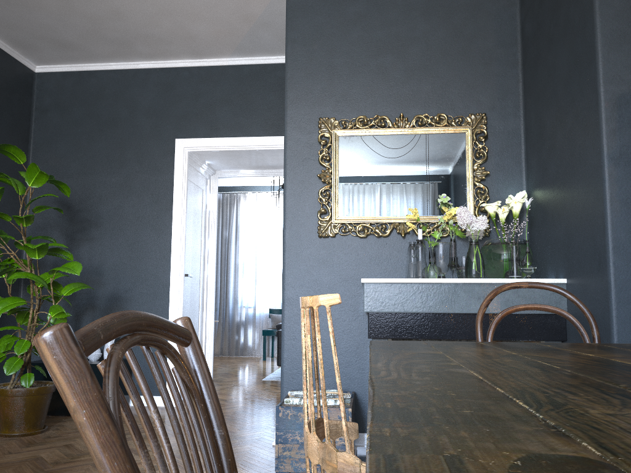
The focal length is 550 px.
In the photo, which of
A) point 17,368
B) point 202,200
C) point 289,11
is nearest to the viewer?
point 17,368

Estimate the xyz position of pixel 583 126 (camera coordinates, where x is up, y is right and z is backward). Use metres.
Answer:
(0.53, 1.20, -2.44)

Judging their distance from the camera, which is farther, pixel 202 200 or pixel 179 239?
pixel 202 200

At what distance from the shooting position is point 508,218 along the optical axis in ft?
10.9

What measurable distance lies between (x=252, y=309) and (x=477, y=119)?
6.43 m

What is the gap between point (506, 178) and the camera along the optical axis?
11.0ft

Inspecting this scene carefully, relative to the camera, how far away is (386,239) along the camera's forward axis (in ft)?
11.1

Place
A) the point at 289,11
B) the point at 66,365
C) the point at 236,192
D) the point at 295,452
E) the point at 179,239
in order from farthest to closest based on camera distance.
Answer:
1. the point at 236,192
2. the point at 179,239
3. the point at 289,11
4. the point at 295,452
5. the point at 66,365

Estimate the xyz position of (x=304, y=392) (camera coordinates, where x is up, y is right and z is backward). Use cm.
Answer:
(-31, -2, -115)

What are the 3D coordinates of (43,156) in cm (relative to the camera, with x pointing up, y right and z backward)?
(80, -245, -491)

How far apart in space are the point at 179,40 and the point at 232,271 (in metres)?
5.26

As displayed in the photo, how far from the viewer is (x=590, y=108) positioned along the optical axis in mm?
2366

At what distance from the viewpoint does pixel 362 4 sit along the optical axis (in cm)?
357

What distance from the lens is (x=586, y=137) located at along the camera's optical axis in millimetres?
2407

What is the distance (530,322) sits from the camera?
268 centimetres

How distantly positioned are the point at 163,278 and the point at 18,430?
1.62m

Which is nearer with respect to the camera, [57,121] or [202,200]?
[57,121]

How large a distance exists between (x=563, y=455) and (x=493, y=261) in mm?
2769

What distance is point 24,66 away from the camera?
4.85 meters

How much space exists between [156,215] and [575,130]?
340 centimetres

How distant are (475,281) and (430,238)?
697 millimetres

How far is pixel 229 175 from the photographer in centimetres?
569
